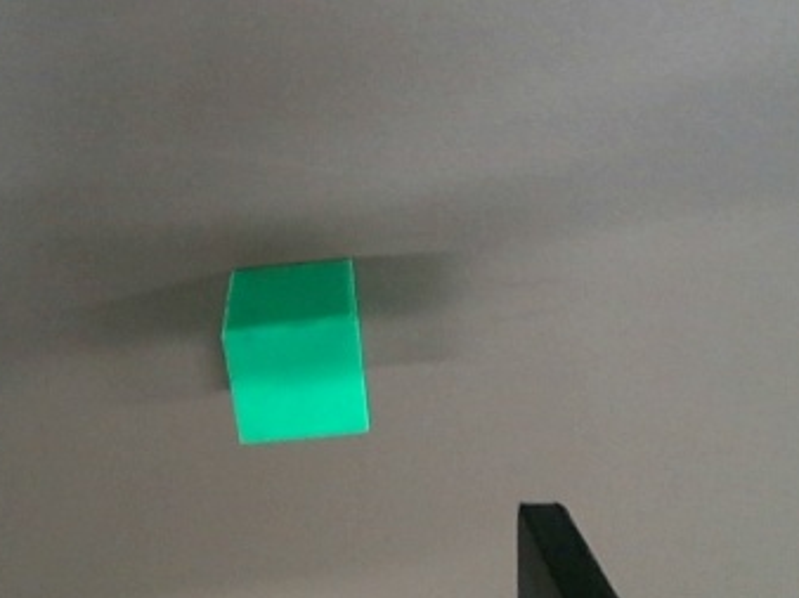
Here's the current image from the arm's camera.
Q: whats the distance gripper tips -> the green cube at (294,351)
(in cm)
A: 7.6
